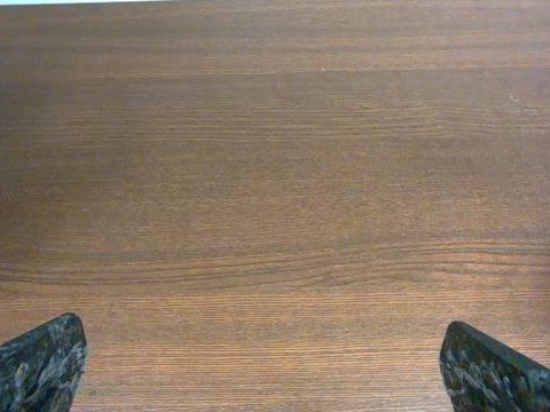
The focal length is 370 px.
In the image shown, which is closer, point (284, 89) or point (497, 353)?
point (497, 353)

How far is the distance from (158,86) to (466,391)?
1.558 ft

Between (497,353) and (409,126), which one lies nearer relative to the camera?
(497,353)

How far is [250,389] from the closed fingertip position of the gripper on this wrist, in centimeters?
26.5

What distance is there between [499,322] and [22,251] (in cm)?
47.9

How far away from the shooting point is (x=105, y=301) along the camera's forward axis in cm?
35.8

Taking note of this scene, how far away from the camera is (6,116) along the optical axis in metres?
0.451

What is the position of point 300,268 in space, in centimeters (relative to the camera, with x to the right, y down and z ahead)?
(2.6, 6.2, 37.3)

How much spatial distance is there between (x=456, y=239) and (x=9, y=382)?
40.0 centimetres

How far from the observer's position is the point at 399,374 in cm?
33.3

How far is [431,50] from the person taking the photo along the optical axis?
50.3 cm

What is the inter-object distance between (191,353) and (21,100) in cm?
38.3

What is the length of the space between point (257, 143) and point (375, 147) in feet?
0.453

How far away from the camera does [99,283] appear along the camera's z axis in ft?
1.198

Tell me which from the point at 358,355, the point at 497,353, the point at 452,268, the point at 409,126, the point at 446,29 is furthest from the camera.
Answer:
the point at 446,29

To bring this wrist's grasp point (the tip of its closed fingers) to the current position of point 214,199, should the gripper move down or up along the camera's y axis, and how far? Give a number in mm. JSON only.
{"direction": "up", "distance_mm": 41}

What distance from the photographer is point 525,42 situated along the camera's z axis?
51.1 centimetres

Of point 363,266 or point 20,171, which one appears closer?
point 363,266

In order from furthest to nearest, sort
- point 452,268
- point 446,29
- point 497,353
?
point 446,29
point 452,268
point 497,353

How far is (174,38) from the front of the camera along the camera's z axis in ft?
1.667

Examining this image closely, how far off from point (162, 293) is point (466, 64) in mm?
475

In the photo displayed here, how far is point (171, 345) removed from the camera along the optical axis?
0.342 meters

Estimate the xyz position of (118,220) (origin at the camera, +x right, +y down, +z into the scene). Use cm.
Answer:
(-16.7, 1.5, 39.4)

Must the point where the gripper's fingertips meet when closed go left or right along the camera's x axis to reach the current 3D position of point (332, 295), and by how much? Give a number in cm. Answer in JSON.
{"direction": "right", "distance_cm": 5.8}

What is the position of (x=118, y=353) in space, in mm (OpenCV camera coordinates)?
(-144, 135, 338)

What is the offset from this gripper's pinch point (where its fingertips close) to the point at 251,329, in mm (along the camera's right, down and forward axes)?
(-20, 82, 253)

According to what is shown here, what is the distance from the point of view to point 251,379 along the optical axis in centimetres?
33.0
